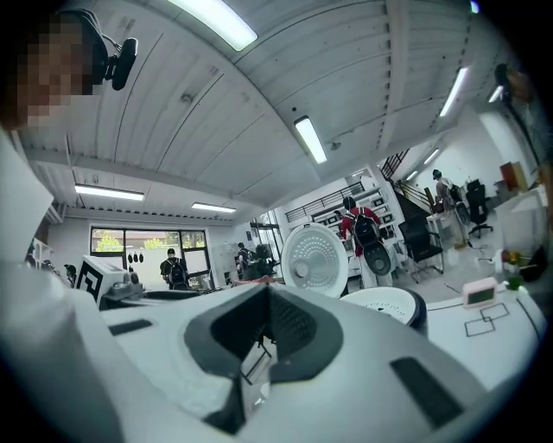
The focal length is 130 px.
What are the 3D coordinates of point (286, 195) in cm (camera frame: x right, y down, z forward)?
(56.1, -82.8, 412.0)

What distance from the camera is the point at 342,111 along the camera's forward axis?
60.60 inches

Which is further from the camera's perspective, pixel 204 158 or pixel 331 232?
pixel 204 158

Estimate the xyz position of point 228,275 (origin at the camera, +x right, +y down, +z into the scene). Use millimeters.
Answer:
(-1354, 1837, 4111)

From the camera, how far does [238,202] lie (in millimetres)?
3790

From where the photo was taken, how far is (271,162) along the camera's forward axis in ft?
8.108

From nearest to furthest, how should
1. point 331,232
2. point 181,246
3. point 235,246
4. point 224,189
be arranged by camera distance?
point 331,232, point 224,189, point 181,246, point 235,246

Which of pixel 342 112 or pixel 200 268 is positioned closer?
pixel 342 112

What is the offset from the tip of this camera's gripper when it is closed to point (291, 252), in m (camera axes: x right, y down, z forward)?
(0.075, 0.041, 0.275)

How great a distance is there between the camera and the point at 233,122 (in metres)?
1.455

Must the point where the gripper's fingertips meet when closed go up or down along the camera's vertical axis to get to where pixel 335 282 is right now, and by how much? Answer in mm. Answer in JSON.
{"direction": "down", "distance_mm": 159}

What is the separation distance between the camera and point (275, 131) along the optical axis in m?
1.779

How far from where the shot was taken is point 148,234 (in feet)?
9.797

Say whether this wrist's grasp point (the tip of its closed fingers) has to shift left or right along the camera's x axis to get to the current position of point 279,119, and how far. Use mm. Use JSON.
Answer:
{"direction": "right", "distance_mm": 141}

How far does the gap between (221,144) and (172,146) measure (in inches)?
28.36

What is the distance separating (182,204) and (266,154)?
8.055 ft

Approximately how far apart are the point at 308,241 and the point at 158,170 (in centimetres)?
254.8

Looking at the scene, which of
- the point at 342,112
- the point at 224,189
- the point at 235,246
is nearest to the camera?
the point at 342,112

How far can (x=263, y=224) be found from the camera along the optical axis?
509.7 cm

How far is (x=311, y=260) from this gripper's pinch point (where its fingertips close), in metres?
0.340

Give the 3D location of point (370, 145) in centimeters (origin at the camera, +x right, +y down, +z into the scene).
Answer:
(251.0, -186.1, 249.4)

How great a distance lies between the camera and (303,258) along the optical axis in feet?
1.299

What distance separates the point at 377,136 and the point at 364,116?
95.2 centimetres

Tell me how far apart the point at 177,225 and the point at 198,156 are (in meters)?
2.843

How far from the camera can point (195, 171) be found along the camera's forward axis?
2.112 m

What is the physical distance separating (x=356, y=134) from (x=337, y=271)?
9.806ft
